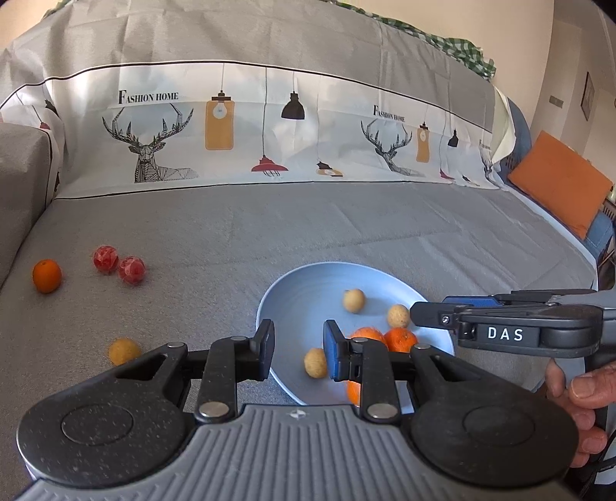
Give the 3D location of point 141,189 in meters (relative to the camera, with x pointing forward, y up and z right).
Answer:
(0.441, 0.119, -0.280)

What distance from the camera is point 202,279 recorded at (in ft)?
1.032

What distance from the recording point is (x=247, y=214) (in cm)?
44.1

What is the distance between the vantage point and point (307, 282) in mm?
319

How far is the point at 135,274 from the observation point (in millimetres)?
273

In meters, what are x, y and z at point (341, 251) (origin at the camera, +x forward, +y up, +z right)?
(0.408, 0.008, 0.058)

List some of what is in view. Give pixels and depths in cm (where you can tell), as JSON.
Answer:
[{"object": "sofa backrest", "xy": [270, 127], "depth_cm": 59.7}, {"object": "orange cushion", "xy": [558, 185]}, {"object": "light blue plate", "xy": [300, 293], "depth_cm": 30.9}]

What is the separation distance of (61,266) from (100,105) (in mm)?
359

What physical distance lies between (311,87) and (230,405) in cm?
69.1

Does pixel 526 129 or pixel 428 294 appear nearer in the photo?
pixel 428 294

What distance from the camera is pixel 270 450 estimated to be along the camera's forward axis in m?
0.048

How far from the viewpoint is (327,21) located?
0.534 meters

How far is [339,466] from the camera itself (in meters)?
0.044

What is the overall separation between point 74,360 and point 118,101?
1.630ft

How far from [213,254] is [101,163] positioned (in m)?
0.360

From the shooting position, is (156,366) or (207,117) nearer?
(156,366)

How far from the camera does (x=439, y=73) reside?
2.422 feet
